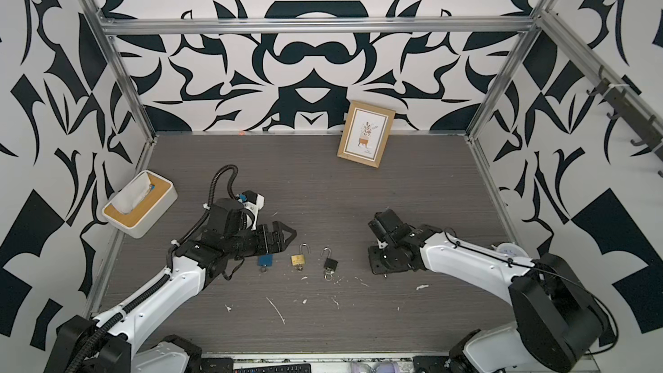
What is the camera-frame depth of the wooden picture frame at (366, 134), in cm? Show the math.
Edges: (359, 163), (373, 104)
Physical size: about 20.0 cm
Size in pixels = sqrt((373 - 359)^2 + (163 - 104)^2) = 61 px
Focal length: about 340 px
Distance = focal length * physical size / size in pixels = 340 * 20.0 / 61 = 111.5 cm
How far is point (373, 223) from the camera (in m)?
0.752
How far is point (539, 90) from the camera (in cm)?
95.4
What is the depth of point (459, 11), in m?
0.953
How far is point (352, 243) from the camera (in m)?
0.961
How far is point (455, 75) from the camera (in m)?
1.109
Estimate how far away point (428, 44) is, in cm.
102.9
